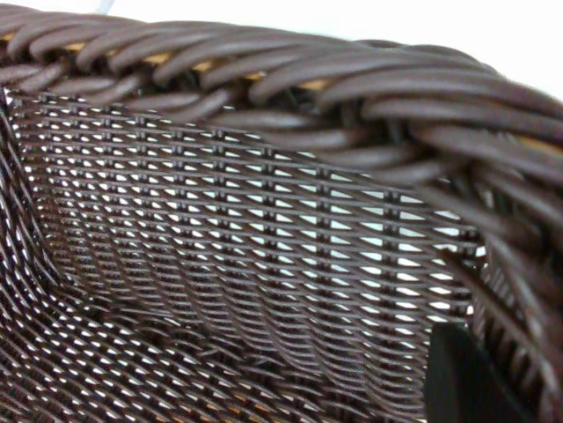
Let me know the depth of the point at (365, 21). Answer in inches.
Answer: 12.9 inches
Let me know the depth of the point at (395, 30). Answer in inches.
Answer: 12.4 inches
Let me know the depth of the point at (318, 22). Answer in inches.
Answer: 13.8 inches
